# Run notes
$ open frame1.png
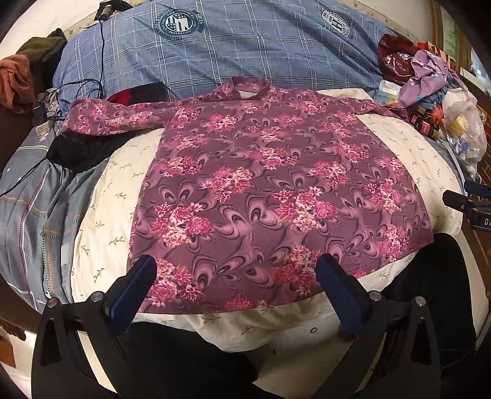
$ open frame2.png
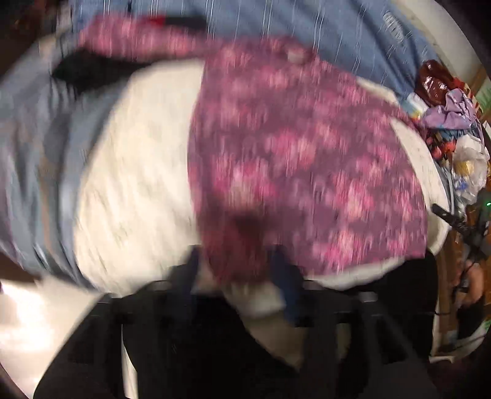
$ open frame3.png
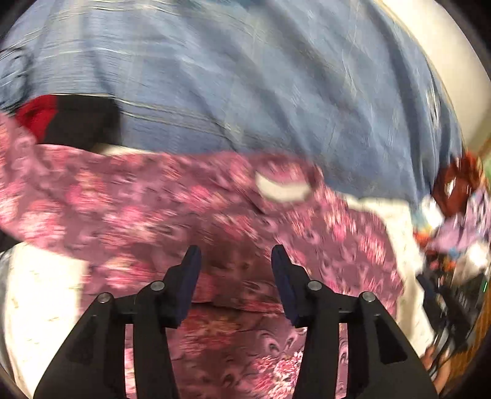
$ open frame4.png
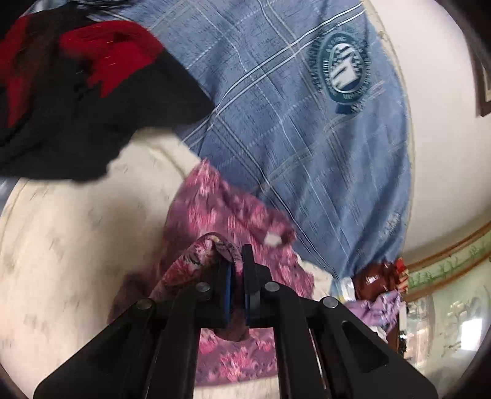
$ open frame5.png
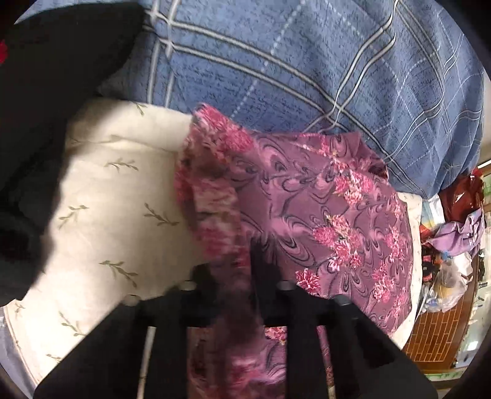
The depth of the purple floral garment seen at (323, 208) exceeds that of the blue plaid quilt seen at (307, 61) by five centimetres.
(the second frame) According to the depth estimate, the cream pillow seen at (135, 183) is eighteen centimetres from the camera.
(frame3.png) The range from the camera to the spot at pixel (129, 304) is seven centimetres.
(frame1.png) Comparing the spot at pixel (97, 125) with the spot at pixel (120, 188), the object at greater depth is the spot at pixel (97, 125).
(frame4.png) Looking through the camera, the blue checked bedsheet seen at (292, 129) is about twenty-seven centimetres away.
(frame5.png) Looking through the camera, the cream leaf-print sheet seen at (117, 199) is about twelve centimetres away.
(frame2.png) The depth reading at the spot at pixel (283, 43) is thirty-four centimetres.
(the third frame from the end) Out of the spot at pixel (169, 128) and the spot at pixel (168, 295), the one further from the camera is the spot at pixel (169, 128).
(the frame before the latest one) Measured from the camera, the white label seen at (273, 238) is thirty-three centimetres away.
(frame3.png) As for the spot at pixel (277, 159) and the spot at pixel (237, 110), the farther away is the spot at pixel (277, 159).
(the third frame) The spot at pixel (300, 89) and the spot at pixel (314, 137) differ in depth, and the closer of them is the spot at pixel (300, 89).
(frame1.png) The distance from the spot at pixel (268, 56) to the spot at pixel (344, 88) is twenty-seven centimetres.
